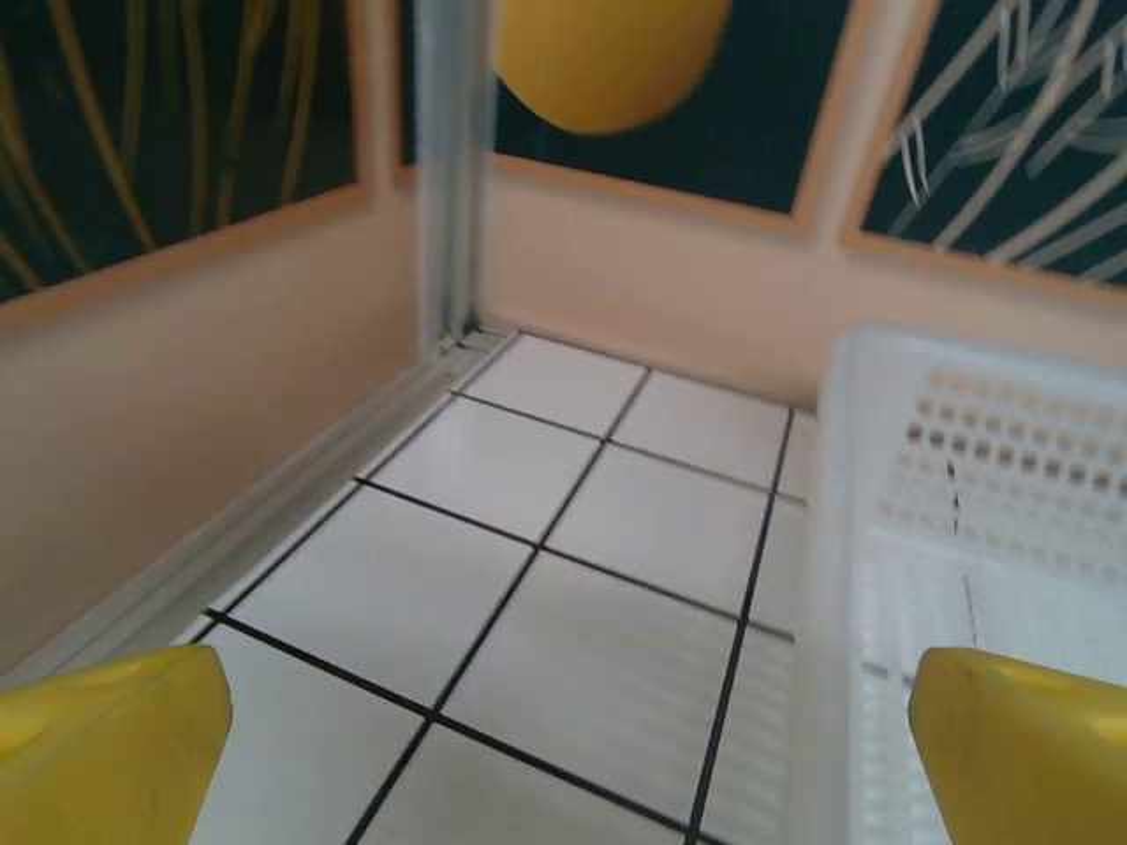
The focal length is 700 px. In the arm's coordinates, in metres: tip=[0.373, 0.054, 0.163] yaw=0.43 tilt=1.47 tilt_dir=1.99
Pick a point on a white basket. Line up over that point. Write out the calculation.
White basket: pixel (969, 509)
Where the gripper would land: below the picture
Error right in the picture ≈ 0.223 m
Error up in the picture ≈ 0.218 m
Picture right, in the arm's axes = (cos(yaw), sin(yaw)) = (cos(0.43), sin(0.43)) = (0.909, 0.417)
Picture up, in the arm's axes = (-sin(yaw), cos(yaw)) = (-0.417, 0.909)
Move = error right × picture right + error up × picture up = 0.223 × (0.909, 0.417) + 0.218 × (-0.417, 0.909) = (0.112, 0.291) m
New position = tip + move = (0.373, 0.054) + (0.112, 0.291) = (0.485, 0.345) m
Distance to move = √(0.112² + 0.291²) = 0.312 m
Already lined up (within 0.02 m)? 0.312 ≥ 0.02, so no
